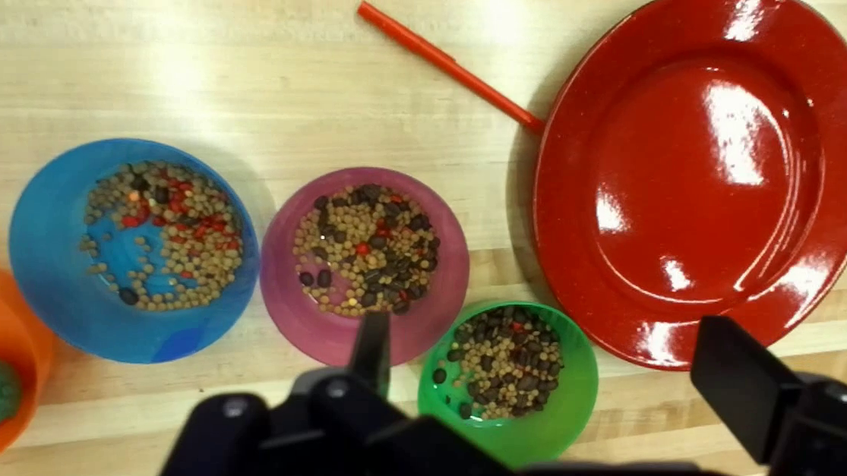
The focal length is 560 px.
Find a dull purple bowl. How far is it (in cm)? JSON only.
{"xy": [453, 258], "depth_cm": 34.1}
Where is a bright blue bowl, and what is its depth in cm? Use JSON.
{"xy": [50, 240], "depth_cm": 29.9}
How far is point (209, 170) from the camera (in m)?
0.285
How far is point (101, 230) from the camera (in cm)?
31.8
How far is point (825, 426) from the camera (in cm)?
9.8
